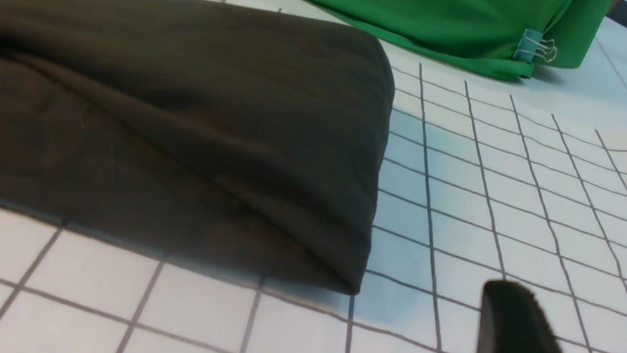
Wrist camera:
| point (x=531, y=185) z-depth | 18 in |
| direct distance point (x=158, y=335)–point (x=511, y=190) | 11 in |
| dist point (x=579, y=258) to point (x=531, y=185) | 3 in |
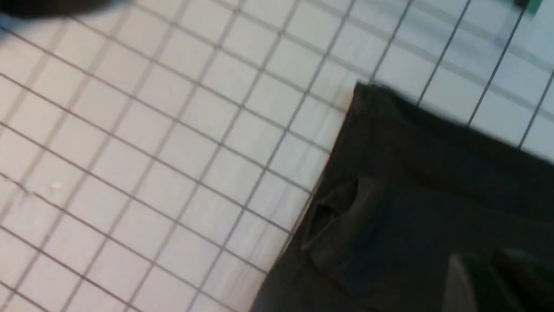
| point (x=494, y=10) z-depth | 16 in |
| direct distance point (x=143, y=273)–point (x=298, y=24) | 10 in |
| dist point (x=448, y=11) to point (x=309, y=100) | 6 in |
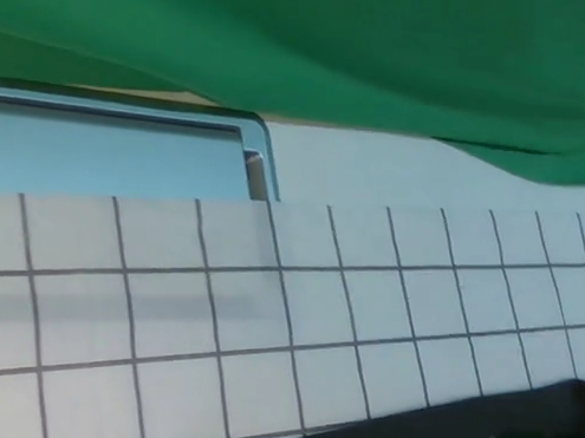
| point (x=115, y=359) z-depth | 17 in |
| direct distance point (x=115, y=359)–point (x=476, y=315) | 10 in |
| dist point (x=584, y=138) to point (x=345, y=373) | 11 in |
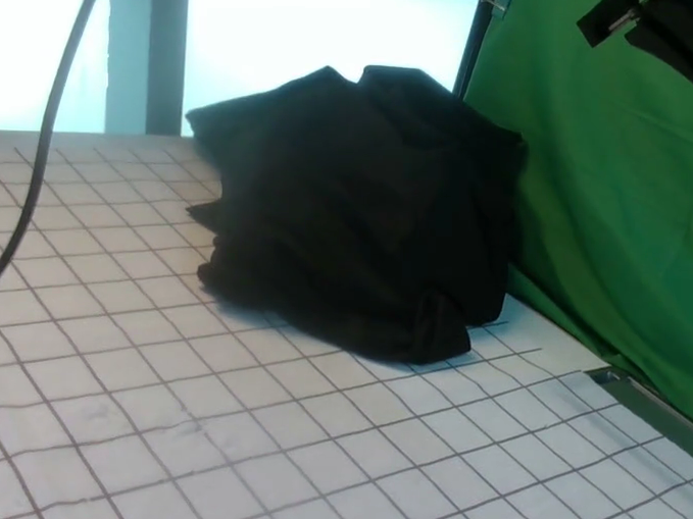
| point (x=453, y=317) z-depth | 30 in |
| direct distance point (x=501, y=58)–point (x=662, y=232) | 11 in |
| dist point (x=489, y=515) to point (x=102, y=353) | 11 in |
